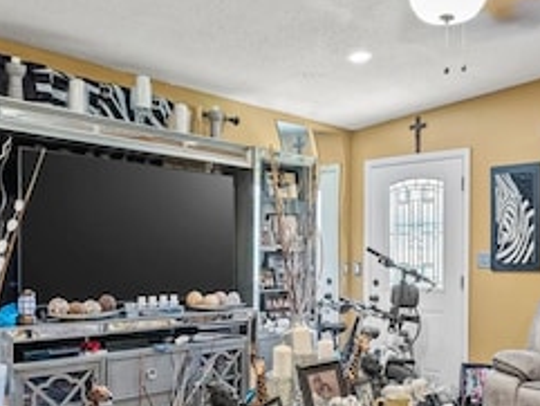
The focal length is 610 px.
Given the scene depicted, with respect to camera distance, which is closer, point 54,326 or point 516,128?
point 54,326

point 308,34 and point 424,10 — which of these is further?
point 308,34

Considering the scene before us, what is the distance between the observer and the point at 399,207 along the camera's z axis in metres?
5.37

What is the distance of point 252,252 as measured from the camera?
4321 mm

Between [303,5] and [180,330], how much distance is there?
2036 millimetres

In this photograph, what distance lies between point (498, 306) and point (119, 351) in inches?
113

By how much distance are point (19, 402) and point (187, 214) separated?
155 cm

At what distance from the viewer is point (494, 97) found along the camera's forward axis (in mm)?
4835

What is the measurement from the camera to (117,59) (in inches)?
155

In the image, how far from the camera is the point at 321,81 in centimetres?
443

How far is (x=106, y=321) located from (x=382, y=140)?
10.3 ft

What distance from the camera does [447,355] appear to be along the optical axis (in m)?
4.89

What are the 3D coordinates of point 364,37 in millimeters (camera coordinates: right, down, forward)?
(572, -961, 3673)

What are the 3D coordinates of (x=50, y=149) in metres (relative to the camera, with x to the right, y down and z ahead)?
(-1.23, -0.29, 3.64)

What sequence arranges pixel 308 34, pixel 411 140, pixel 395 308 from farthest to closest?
1. pixel 411 140
2. pixel 395 308
3. pixel 308 34

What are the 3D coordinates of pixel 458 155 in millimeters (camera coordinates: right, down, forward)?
(1568, -373, 4988)

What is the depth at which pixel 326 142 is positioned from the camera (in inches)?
225

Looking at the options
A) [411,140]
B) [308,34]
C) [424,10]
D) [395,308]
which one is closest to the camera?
[424,10]

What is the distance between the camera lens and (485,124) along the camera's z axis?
4.87 meters

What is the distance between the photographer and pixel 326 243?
5607 mm

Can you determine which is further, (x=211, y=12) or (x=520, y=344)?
(x=520, y=344)

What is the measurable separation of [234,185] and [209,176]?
25cm

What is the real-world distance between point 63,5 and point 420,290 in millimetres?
3418
